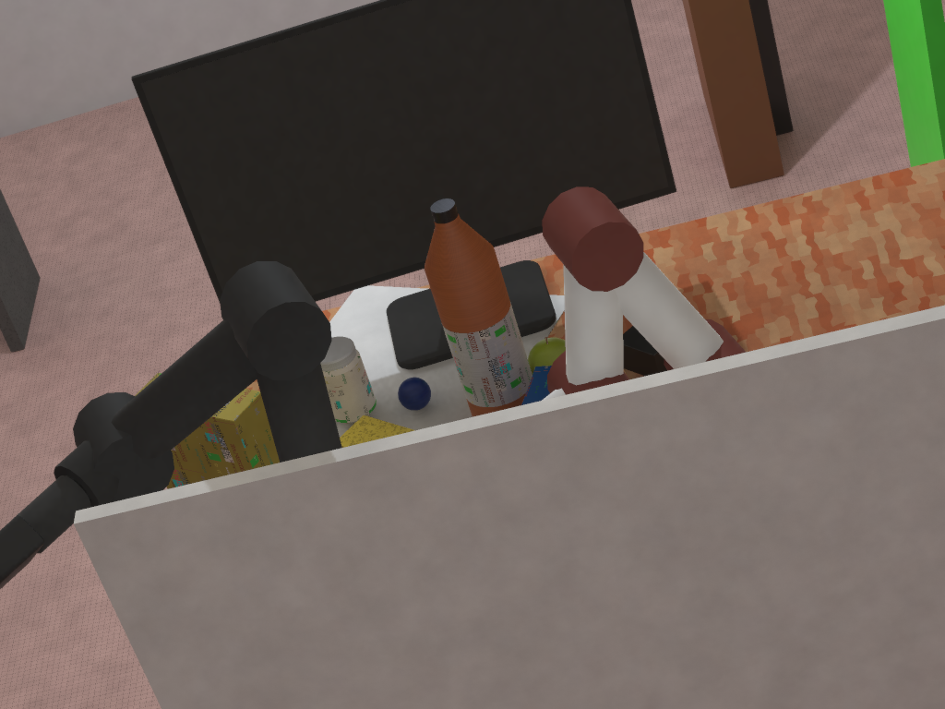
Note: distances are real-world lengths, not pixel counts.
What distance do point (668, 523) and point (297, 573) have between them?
368 millimetres

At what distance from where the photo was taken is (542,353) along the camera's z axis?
2.705m

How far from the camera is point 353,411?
276.7 centimetres

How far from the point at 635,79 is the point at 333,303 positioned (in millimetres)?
2038

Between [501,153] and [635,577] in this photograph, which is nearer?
[635,577]

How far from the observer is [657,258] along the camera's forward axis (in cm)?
291.4

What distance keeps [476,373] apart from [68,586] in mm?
1738

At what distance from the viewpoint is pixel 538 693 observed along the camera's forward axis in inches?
87.94

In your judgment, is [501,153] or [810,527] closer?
[810,527]

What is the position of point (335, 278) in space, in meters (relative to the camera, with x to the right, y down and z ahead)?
(-0.181, -0.100, 2.844)

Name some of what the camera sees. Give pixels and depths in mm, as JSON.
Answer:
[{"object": "jar", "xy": [347, 381], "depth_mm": 2742}, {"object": "ball", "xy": [414, 393], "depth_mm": 2742}]

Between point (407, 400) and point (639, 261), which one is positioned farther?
point (407, 400)

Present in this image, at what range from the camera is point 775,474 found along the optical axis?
6.836ft

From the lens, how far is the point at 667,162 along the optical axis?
282.3cm

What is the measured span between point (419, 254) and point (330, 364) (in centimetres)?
21.5

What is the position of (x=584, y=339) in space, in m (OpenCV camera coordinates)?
(0.118, -0.016, 2.269)

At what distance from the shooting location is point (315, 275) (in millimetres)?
2837

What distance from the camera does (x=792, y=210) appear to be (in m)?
2.922
